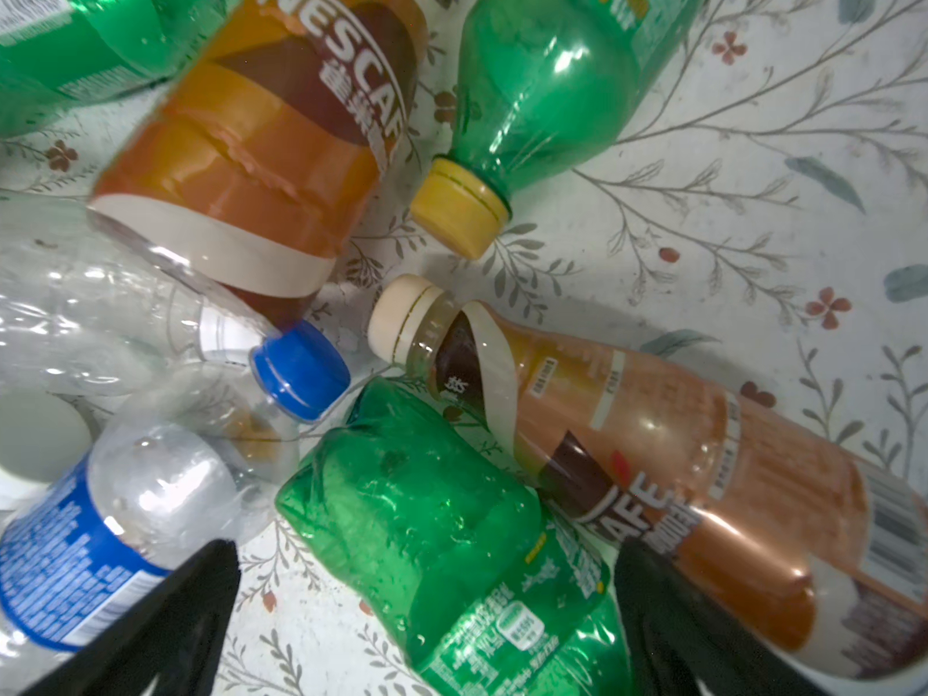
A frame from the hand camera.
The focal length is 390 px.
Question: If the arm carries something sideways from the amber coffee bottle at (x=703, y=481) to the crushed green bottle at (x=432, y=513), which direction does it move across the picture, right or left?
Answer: left

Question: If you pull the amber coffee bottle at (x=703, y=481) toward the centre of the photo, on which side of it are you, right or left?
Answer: left

